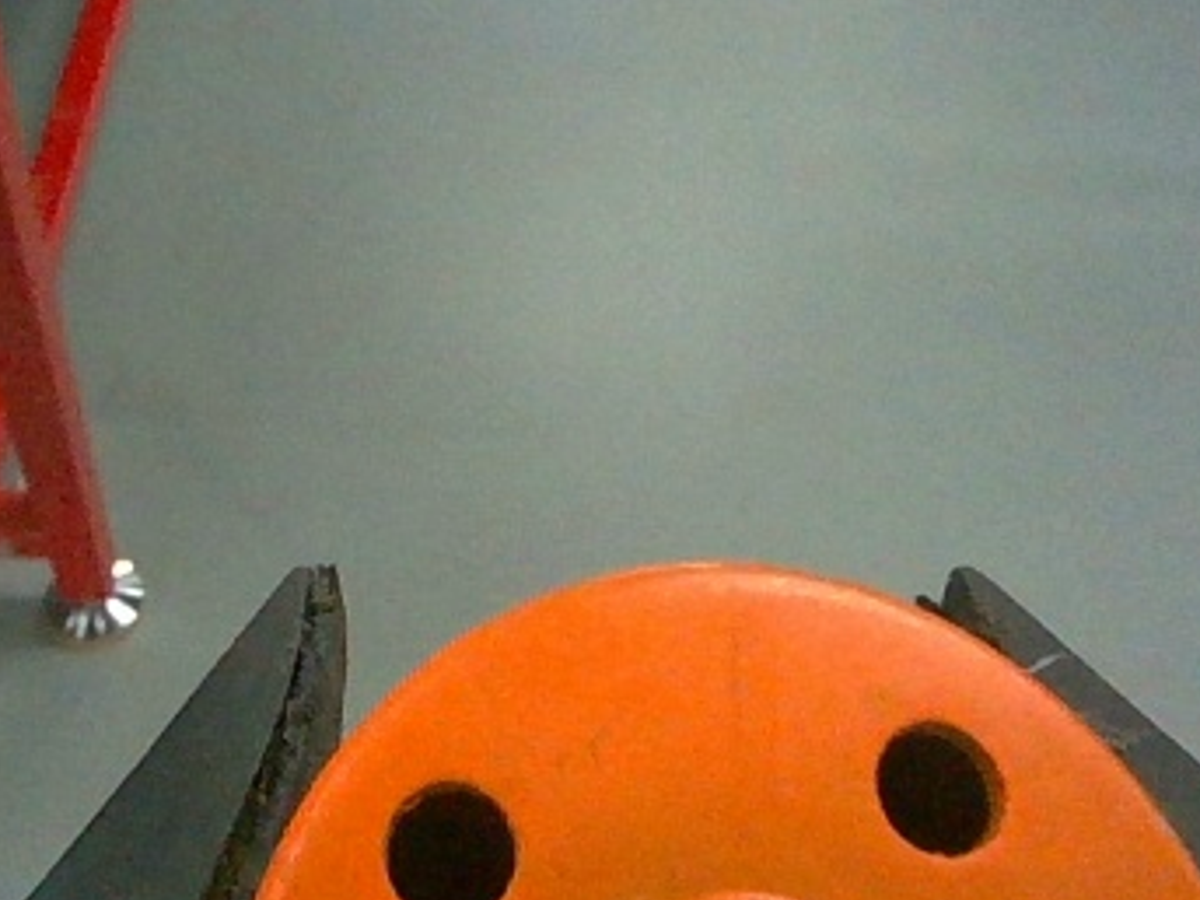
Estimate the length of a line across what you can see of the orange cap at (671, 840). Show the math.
True size ≈ 4.2 cm
Endpoints: (285, 840), (1177, 840)
Size in pixels = 1177 - 285 = 892 px
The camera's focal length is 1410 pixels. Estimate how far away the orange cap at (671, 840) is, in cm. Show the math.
Distance = focal length * true size / size in pixels = 1410 * 4.2 / 892 = 6.6 cm
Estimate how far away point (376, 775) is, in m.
0.067
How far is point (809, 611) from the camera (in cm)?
6.8
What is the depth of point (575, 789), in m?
0.064
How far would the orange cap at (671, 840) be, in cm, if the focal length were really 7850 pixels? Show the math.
Distance = focal length * true size / size in pixels = 7850 * 4.2 / 892 = 37.0 cm
